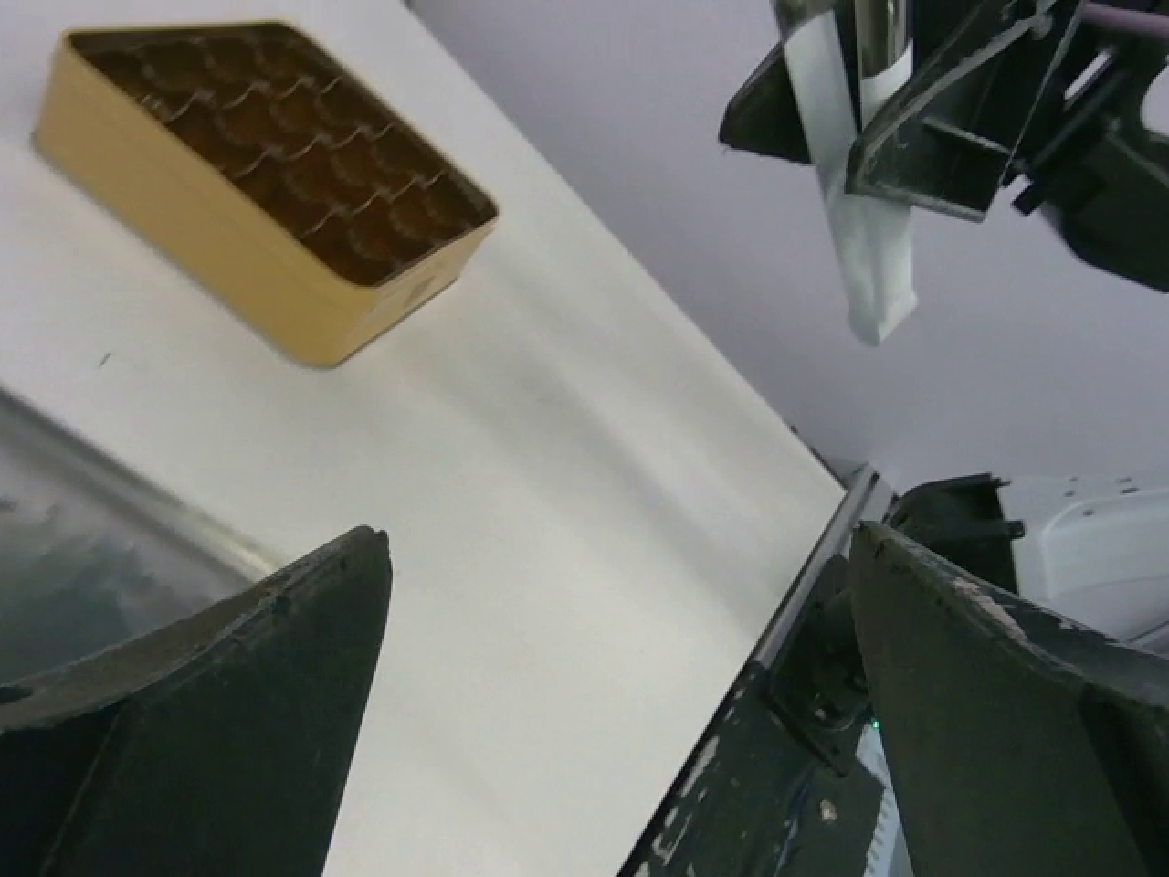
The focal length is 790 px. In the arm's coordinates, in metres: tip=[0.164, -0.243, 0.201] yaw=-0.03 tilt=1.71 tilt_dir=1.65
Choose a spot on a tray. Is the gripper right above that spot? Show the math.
Tray: pixel (21, 558)
Where the gripper would land: (259, 873)
Error right in the picture ≈ -0.109 m
Error up in the picture ≈ 0.073 m
Picture right, in the arm's axes = (cos(yaw), sin(yaw)) = (cos(-0.03), sin(-0.03)) = (1.000, -0.030)
Picture up, in the arm's axes = (-sin(yaw), cos(yaw)) = (0.030, 1.000)
Move = error right × picture right + error up × picture up = -0.109 × (1.000, -0.030) + 0.073 × (0.030, 1.000) = (-0.107, 0.076) m
New position = tip + move = (0.164, -0.243) + (-0.107, 0.076) = (0.057, -0.167) m
Length of the move = √((-0.107)² + 0.076²) = 0.131 m
Lined up (within 0.02 m)? 0.131 ≥ 0.02, so no
